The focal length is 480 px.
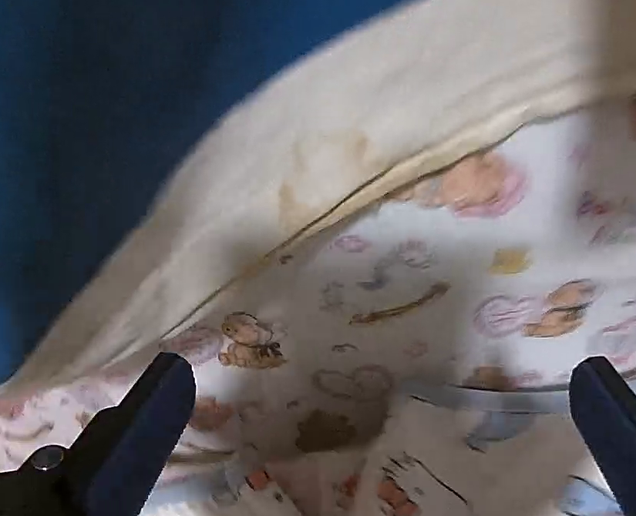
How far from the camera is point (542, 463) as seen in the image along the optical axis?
0.524ft

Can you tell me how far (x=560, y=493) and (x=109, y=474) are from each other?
0.155 m

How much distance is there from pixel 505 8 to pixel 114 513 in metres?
0.146

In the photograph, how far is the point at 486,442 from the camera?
0.574 ft

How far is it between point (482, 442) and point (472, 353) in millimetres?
39

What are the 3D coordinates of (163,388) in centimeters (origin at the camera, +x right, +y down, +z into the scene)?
(-3.6, 3.0, 10.2)

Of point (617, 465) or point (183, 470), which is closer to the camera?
point (617, 465)

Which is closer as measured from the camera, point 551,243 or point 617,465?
point 617,465

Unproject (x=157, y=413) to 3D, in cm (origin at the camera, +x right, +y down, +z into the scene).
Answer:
(-3.6, 3.5, 9.8)

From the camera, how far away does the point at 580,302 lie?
0.578 ft

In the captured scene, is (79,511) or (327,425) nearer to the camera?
(79,511)

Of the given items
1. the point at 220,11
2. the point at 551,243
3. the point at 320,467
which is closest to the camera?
the point at 220,11

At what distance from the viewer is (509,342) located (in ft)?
0.616

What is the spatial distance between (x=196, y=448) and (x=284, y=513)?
0.166 feet

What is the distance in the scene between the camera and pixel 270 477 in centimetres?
18.1

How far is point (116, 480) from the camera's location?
0.078m

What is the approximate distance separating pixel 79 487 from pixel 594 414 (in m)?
0.109

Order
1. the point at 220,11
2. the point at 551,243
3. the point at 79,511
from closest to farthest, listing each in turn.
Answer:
the point at 79,511, the point at 220,11, the point at 551,243

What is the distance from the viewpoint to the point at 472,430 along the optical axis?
0.180m

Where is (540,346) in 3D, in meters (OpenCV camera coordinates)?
(0.096, 0.040, 0.188)

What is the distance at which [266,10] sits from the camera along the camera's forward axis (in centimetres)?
10.2

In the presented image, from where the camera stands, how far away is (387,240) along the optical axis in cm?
15.6
